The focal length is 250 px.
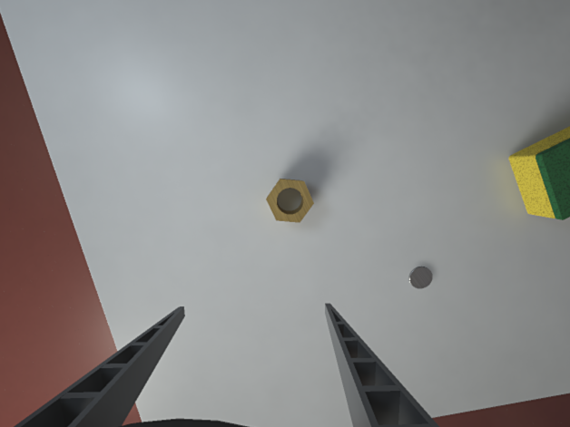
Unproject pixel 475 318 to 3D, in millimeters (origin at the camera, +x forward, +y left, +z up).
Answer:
(279, -209, -115)

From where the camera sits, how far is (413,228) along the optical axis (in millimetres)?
260

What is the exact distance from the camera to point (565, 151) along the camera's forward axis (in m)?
0.216

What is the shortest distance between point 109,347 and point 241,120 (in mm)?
1472

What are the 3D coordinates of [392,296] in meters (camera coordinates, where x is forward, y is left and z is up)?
(0.273, -0.116, -0.090)

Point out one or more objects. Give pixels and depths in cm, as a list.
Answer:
- coin (420, 277): 26.7 cm
- nut (289, 214): 23.5 cm

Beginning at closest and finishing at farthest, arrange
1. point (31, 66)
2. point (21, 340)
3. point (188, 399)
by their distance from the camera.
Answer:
point (31, 66), point (188, 399), point (21, 340)

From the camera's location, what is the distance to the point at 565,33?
23.1 cm

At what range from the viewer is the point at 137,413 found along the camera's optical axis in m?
1.296

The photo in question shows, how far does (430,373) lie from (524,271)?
15.1 cm

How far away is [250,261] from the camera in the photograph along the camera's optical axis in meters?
0.264

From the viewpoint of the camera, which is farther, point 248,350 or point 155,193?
point 248,350

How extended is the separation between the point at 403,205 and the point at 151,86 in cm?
26.6

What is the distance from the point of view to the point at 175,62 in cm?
23.0

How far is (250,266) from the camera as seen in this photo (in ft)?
0.868

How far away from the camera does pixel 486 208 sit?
25.8 centimetres

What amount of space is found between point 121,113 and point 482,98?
13.36 inches

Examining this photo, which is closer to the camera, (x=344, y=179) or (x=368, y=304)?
(x=344, y=179)
